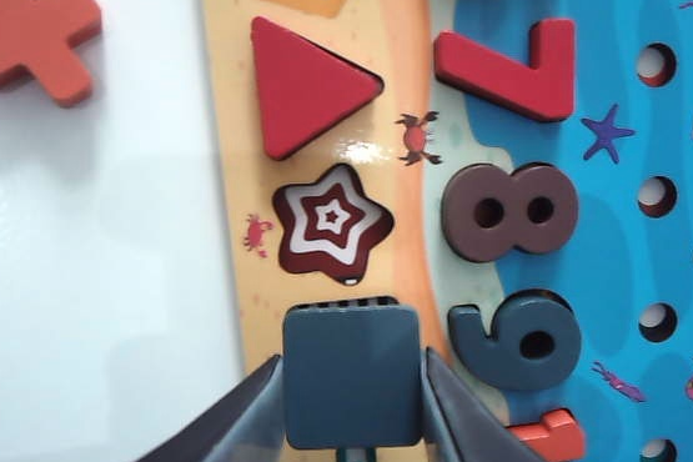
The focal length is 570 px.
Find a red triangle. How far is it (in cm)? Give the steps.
Location: (311, 88)
Edge pixels: (267, 153), (321, 48)
Size in the image = √((321 - 267)² + (153 - 48)²) = 118 px
Physical size ≈ 3.0 cm
Distance = focal length · physical size / size in the image = 570 · 3.0 / 118 = 14.5 cm
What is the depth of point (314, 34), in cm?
15.0
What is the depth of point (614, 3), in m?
0.16
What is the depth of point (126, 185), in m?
0.15
